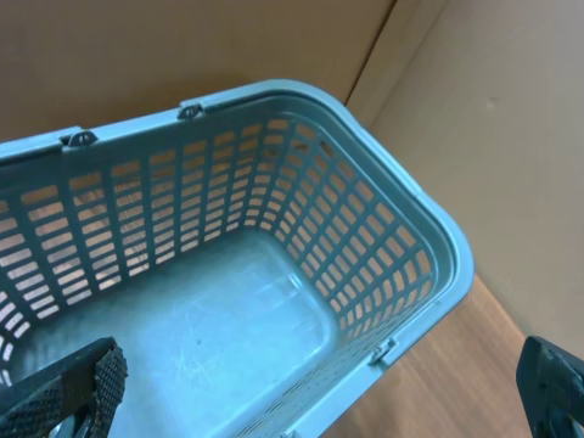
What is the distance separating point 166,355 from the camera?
491 mm

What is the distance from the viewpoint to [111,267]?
479 mm

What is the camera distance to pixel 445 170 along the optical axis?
2.508ft

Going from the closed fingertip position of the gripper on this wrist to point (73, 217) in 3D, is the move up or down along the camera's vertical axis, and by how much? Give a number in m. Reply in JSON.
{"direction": "up", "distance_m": 0.036}

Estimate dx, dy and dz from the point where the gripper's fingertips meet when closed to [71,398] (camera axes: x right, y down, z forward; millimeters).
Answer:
(-50, 1, -15)

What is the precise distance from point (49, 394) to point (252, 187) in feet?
1.566

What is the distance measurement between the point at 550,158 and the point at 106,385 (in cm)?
68.3

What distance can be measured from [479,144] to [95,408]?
0.731 m

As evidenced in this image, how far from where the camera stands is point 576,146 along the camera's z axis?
55.2 centimetres

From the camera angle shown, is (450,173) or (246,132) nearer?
(246,132)

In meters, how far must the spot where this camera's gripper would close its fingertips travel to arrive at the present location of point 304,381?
0.412

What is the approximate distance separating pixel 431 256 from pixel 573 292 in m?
0.392

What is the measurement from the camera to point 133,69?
1.679 feet

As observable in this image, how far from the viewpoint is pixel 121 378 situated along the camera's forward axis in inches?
3.89

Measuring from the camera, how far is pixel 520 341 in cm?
69.0

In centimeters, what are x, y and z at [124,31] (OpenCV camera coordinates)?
(-19.2, -21.7, 46.8)

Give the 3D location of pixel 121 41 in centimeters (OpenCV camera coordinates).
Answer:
(-20.0, -20.8, 47.7)

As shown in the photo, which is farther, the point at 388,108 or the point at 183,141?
the point at 388,108

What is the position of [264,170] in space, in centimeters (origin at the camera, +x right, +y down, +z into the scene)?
(-3.5, -6.4, 52.8)

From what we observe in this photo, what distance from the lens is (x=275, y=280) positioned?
1.932 feet

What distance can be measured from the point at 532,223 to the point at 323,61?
1.479 ft

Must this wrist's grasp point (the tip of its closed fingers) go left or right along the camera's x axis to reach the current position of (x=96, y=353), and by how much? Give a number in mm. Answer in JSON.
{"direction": "left", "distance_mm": 49}

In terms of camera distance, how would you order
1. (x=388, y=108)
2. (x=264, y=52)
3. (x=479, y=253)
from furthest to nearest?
(x=388, y=108)
(x=479, y=253)
(x=264, y=52)

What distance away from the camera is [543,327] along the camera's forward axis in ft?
2.222

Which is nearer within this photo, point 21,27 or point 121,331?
point 21,27

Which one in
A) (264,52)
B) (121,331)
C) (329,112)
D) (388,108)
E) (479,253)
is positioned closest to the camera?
(329,112)

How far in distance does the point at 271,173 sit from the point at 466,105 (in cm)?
40.1
